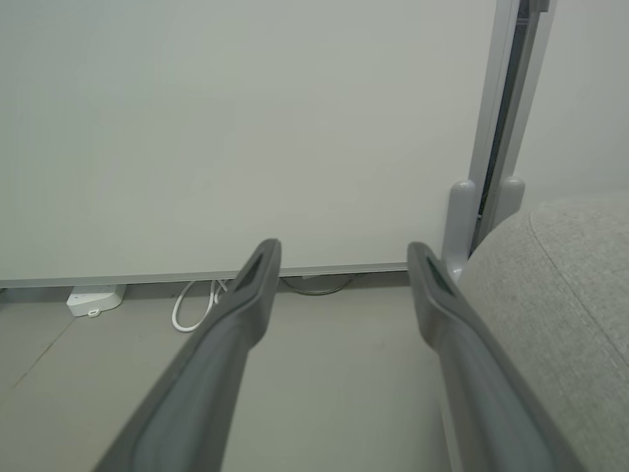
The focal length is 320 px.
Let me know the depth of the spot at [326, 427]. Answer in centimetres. approximately 43.9 centimetres
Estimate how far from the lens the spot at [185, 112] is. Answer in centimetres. approximately 45.7 centimetres
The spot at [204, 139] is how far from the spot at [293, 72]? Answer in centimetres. approximately 16.2 centimetres
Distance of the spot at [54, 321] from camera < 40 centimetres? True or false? false
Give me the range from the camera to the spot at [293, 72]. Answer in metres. approximately 0.419 metres
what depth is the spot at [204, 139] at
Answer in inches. approximately 18.8 inches
